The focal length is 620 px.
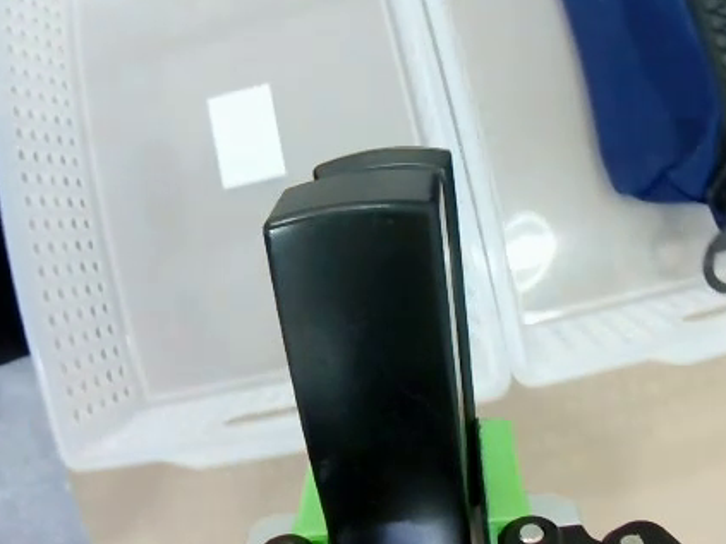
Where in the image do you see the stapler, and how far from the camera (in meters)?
(381, 438), 0.104 meters

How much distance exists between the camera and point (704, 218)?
0.299 metres

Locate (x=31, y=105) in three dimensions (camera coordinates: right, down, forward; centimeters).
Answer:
(-17.3, -8.8, 28.7)

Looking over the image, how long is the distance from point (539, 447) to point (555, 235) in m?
0.113

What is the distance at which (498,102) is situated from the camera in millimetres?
309

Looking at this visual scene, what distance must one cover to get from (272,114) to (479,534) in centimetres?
25.6

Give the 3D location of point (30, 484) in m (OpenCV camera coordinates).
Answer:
(-0.858, 0.539, 1.378)

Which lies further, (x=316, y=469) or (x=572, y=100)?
(x=572, y=100)

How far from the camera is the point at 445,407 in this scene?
0.101 metres

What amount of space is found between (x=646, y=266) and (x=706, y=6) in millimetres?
143

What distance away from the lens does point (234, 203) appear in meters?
0.327

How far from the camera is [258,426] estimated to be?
0.260m

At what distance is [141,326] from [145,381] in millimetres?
31

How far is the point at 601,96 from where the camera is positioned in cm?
28.3

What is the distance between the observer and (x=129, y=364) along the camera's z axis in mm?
330

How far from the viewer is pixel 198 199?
1.081 ft

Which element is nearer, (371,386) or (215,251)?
(371,386)
